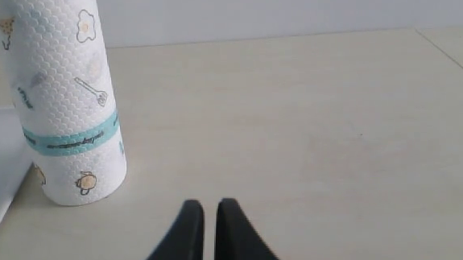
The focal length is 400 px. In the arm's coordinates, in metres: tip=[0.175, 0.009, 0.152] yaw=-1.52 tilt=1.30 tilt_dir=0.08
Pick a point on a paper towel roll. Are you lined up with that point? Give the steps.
Paper towel roll: pixel (58, 82)
Where the gripper would land if lowered vertically: below the picture
Gap right in the picture ≈ -0.121 m
Gap up in the picture ≈ 0.186 m
Picture right, in the arm's axes = (cos(yaw), sin(yaw)) = (cos(-1.52), sin(-1.52)) = (0.051, -0.999)
Picture up, in the arm's axes = (-sin(yaw), cos(yaw)) = (0.999, 0.051)
Move = gap right × picture right + gap up × picture up = -0.121 × (0.051, -0.999) + 0.186 × (0.999, 0.051) = (0.180, 0.130) m
Goal = tip + move = (0.175, 0.009) + (0.180, 0.130) = (0.355, 0.139) m
Distance to move = √(0.180² + 0.130²) = 0.222 m
Lined up (within 0.02 m)? 0.222 ≥ 0.02, so no
